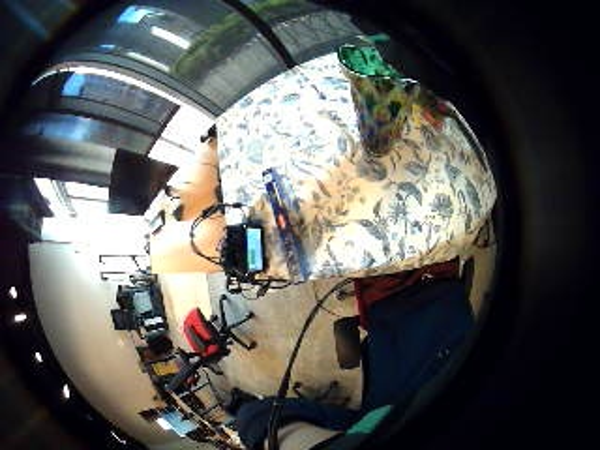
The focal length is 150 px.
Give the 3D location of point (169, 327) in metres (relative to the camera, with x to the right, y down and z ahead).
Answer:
(-2.162, 2.443, 2.830)

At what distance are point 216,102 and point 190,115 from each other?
24.0cm

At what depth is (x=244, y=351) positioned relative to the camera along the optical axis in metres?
1.58

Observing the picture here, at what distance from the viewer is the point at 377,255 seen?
26.5 cm

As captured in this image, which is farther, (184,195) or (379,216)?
(184,195)

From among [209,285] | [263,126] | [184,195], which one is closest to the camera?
[263,126]

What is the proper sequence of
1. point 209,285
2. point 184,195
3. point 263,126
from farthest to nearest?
point 209,285 → point 184,195 → point 263,126

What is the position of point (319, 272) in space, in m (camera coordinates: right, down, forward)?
(0.155, 0.108, 0.336)

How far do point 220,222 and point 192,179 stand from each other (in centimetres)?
43.7

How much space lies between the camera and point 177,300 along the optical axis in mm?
2549

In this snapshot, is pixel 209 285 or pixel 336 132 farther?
pixel 209 285

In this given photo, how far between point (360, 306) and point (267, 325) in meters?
1.22

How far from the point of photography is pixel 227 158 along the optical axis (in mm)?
536

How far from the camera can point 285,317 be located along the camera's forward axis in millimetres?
1334

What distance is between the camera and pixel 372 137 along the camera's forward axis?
202 mm

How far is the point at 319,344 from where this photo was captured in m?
1.11

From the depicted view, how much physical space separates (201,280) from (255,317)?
3.470 feet

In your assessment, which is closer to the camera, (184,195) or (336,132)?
(336,132)

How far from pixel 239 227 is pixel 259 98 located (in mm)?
559

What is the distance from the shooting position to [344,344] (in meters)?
0.36

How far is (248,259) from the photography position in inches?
13.51

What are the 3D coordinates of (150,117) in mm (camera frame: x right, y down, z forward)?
(-868, -925, 812)

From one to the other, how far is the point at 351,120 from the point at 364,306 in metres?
0.71
